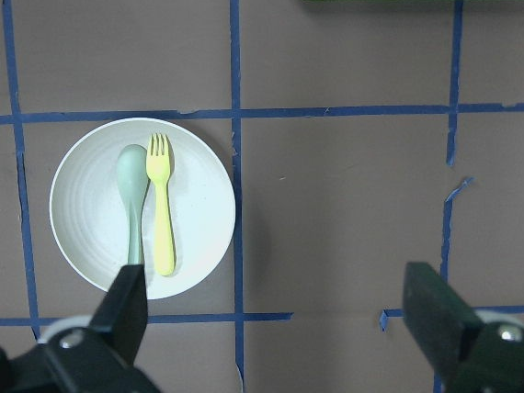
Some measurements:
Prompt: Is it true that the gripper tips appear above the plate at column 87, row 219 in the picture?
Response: No.

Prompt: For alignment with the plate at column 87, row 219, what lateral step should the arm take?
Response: For the plate at column 87, row 219: 19.1 centimeters left.

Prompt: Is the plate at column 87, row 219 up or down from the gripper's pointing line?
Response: You'd move down.

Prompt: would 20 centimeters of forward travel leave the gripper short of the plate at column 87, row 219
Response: Yes.

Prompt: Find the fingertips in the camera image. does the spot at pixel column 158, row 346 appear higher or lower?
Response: In the camera image, the spot at pixel column 158, row 346 appears lower than the fingertips.

